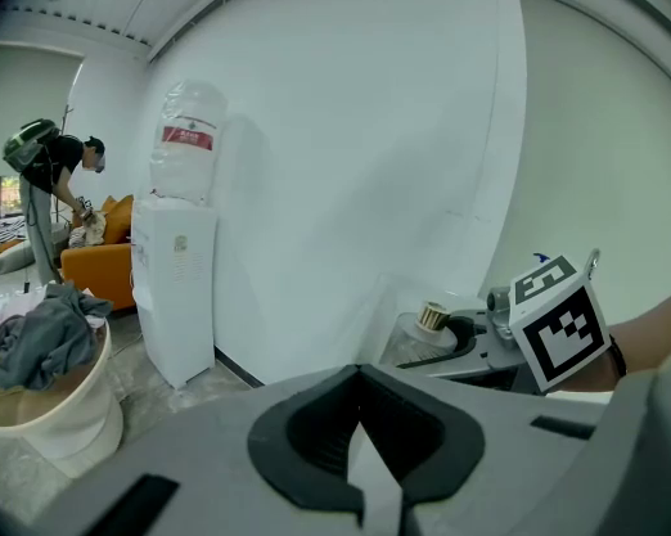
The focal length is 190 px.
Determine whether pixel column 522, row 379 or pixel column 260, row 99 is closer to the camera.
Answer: Pixel column 522, row 379.
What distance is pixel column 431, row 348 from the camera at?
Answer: 151 mm.
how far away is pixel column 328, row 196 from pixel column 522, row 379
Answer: 590 mm.
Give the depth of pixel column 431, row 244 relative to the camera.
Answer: 467 mm.
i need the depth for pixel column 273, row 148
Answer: 643 mm.
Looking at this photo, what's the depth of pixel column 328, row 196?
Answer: 574 mm.
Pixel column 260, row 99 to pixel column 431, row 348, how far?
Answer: 1011 mm.
